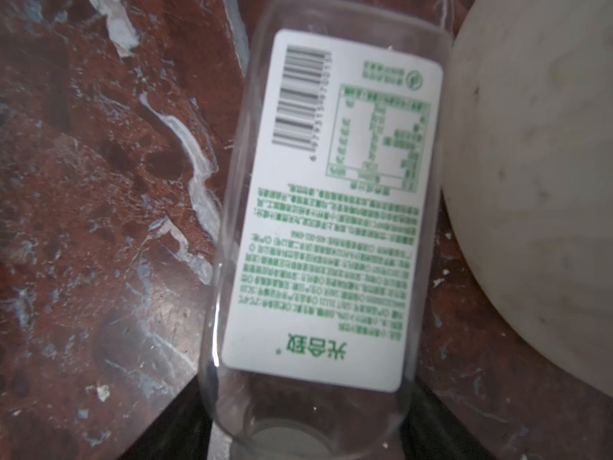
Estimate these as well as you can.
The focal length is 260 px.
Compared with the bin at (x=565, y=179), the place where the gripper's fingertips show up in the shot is lower.
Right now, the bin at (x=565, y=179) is 95 millimeters from the gripper tips.
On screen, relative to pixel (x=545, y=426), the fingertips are higher.
